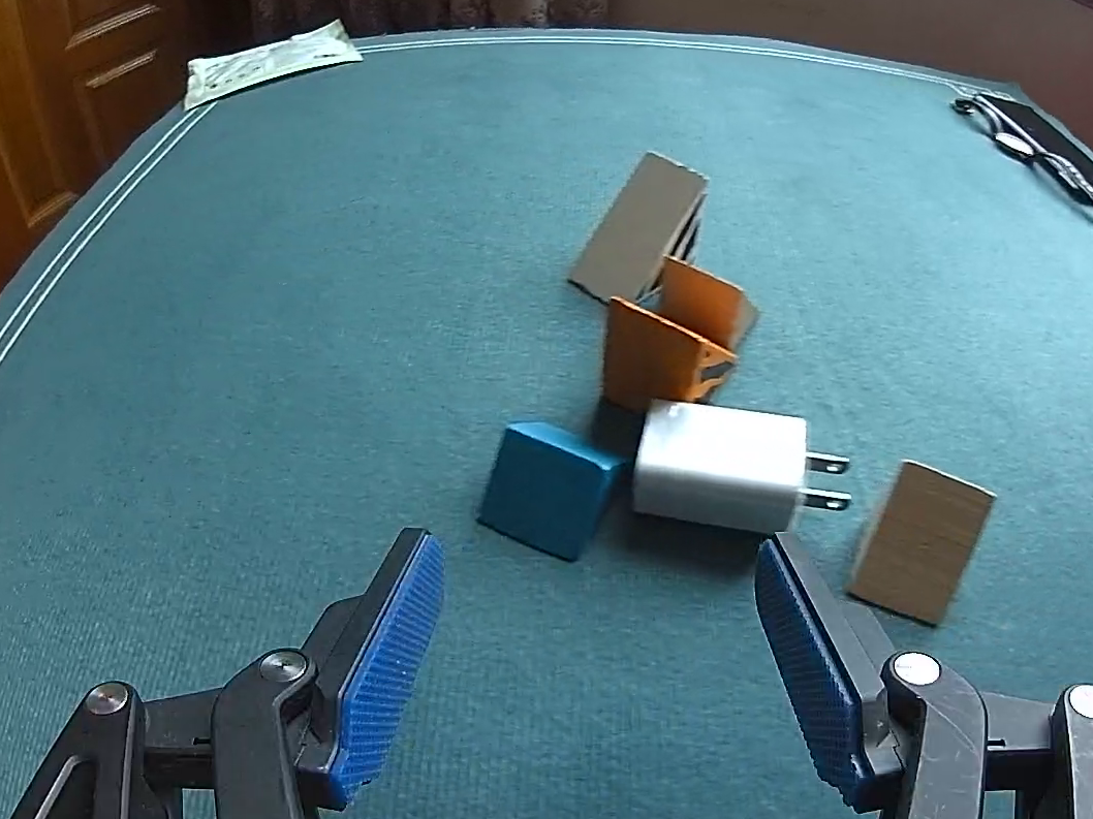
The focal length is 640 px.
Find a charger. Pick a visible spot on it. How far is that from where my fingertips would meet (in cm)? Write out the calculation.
Where the fingertips would meet: at (592, 537), depth ≈ 13.1 cm
Charger: at (721, 468), depth ≈ 15.4 cm
Forward = object depth − fingertip depth = 15.4 − 13.1 = 2.3 cm
Right of the fingertips ≈ 3.2 cm
Down from the fingertips ≈ -1.1 cm
Distance = √(forward² + right² + down²) = √(2.3² + 3.2² + (-1.1)²) = 4.1 cm
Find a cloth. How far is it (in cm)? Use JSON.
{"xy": [182, 399], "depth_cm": 18.9}
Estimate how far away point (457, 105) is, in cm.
35.6
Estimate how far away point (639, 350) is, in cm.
17.4
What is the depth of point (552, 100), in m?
0.363
